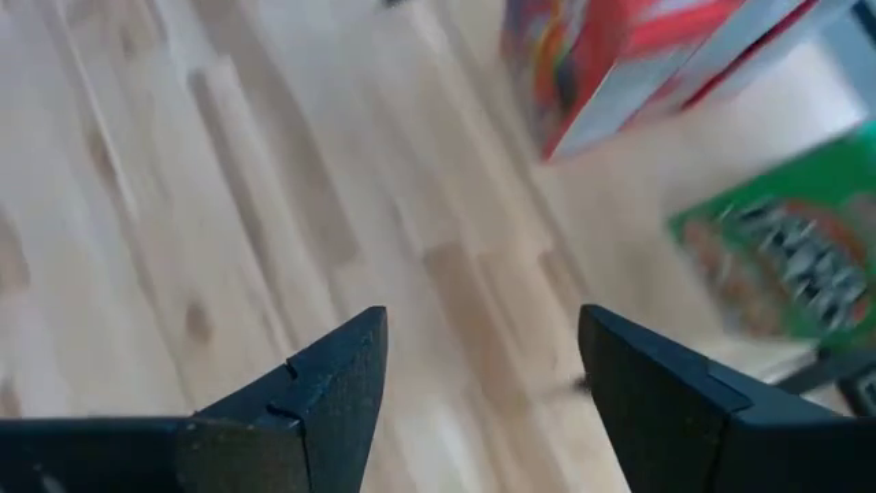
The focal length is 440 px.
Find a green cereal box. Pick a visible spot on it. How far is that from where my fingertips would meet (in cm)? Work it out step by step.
Where the fingertips would meet: at (489, 322), depth: about 10.9 cm
Green cereal box: at (776, 240), depth: about 17.6 cm
Ahead = object depth - fingertip depth = 17.6 - 10.9 = 6.7 cm
Right of the fingertips: about 12.2 cm
Down from the fingertips: about -2.1 cm
Distance = sqrt(ahead^2 + right^2 + down^2) = sqrt(6.7^2 + 12.2^2 + (-2.1)^2) = 14.1 cm
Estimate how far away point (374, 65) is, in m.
0.421
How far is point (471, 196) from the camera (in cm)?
40.0
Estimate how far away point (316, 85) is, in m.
0.417
